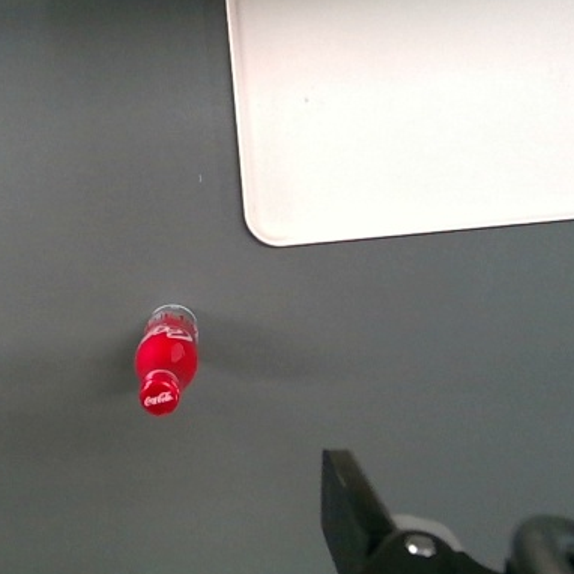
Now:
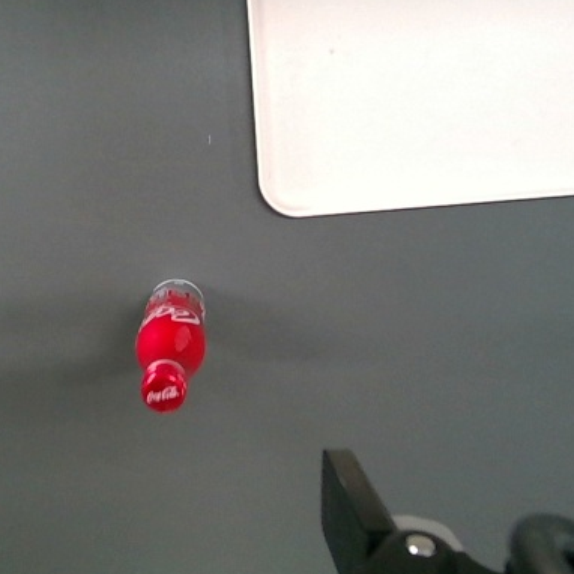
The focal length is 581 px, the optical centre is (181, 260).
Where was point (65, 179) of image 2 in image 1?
[71, 215]
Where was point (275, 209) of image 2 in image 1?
[260, 240]
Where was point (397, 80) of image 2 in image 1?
[365, 124]
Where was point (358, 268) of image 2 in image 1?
[337, 292]
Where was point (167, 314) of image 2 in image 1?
[163, 332]
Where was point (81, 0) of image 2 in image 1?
[86, 59]
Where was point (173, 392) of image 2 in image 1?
[168, 397]
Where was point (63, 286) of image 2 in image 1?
[69, 312]
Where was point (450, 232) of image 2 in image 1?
[419, 258]
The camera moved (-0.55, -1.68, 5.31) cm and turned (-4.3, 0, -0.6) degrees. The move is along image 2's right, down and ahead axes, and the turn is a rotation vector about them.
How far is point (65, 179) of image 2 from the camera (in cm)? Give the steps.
Same point in image 1: (71, 215)
Lens distortion: small
With the camera's turn undone = (71, 215) rotated by (4.3, 0, 0.6) degrees = (71, 170)
Shift in y = 170 - 179 = -9 px, too small to triangulate
Depth ~ 51.3 cm
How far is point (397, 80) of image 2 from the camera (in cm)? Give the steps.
Same point in image 1: (365, 124)
Lens distortion: small
With the camera's turn undone = (365, 124) rotated by (4.3, 0, 0.6) degrees = (370, 79)
Shift in x = 370 - 397 = -27 px
Pixels from centre = 370 - 181 = 189 px
Depth = (focal length * move right - pixels from centre * move ahead) / shift = (581 * (-0.55) - 189 * 5.31) / (-27) = (-319.55 - 1003.59) / (-27) = -1323.14 / (-27) = 49.0 cm
